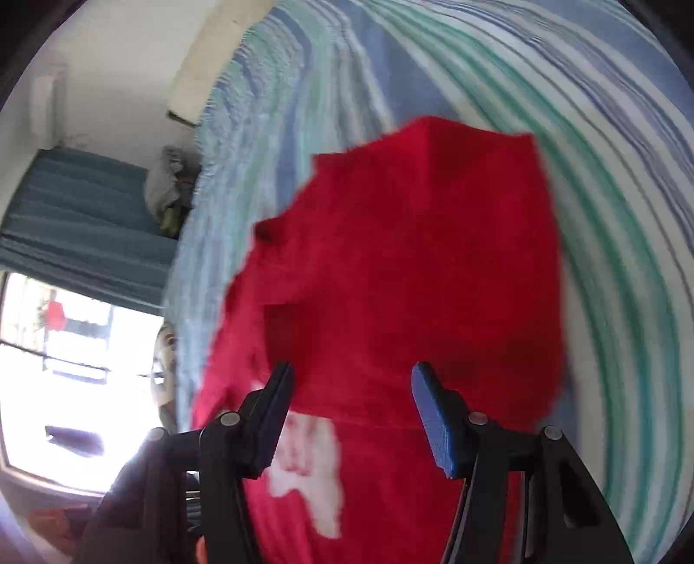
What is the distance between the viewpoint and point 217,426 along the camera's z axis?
67 mm

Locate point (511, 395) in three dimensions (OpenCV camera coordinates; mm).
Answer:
(73, 43, 99)

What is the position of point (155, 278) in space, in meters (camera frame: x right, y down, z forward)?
(-1.472, -0.163, 1.651)

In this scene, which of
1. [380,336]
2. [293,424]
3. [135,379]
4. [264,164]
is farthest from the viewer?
[135,379]

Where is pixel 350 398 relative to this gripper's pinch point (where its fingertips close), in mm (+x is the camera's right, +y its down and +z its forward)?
(0, 24, 28)

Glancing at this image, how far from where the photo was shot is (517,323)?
0.335 ft

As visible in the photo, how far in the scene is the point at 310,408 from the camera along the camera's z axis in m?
0.180

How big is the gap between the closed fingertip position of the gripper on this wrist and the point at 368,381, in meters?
0.027

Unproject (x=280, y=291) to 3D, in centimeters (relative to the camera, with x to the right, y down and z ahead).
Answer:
(-6.4, -0.8, 24.5)

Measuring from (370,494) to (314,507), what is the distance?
67mm

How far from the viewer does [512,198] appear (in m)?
0.108

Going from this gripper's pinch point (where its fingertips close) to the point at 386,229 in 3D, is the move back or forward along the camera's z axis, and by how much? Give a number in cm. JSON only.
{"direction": "forward", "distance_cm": 3.3}

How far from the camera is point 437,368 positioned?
0.125 m

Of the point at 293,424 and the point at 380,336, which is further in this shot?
the point at 293,424

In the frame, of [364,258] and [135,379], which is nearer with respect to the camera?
[364,258]

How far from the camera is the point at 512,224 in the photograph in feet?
0.352

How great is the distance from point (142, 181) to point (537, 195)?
2.733 meters

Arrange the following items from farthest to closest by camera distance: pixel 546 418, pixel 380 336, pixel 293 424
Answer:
pixel 293 424 > pixel 380 336 > pixel 546 418

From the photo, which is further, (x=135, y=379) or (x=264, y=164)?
(x=135, y=379)

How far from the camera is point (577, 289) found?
0.084m

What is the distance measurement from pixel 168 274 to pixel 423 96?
6.964ft

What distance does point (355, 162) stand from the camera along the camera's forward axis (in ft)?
0.627

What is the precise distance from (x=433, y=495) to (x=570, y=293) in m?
0.121

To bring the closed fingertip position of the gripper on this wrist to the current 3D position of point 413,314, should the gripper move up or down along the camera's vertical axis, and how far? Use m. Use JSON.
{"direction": "up", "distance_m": 0.029}

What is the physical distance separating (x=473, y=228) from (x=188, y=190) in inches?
93.41

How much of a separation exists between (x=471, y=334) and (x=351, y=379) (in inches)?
3.12

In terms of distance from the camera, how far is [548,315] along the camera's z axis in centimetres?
9.3
